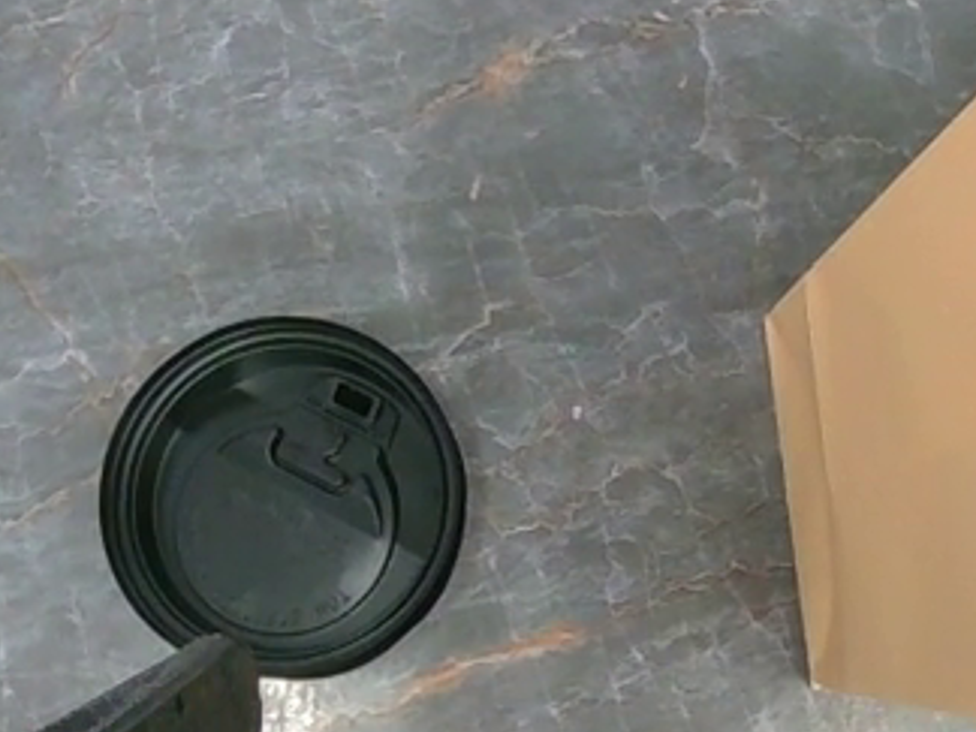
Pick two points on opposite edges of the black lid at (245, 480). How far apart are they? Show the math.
Real size: about 9.2 cm
Opposite edges: (112, 436), (455, 550)
Apparent size = sqrt((455 - 112)^2 + (550 - 436)^2) = 361 px
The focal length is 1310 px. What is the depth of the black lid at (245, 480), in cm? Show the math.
Distance from the camera = focal length * real size / apparent size = 1310 * 9.2 / 361 = 33.4 cm
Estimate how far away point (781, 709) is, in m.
0.38
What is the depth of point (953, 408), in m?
0.23
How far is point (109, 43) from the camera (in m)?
0.37
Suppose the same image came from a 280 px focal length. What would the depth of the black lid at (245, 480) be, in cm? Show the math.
Distance from the camera = focal length * real size / apparent size = 280 * 9.2 / 361 = 7.1 cm
